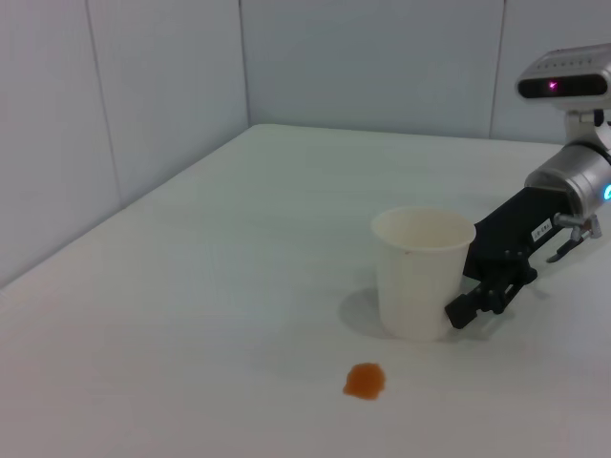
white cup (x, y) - (420, 272)
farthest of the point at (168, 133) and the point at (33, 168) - The point at (168, 133)
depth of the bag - Not in frame
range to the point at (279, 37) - 90 cm
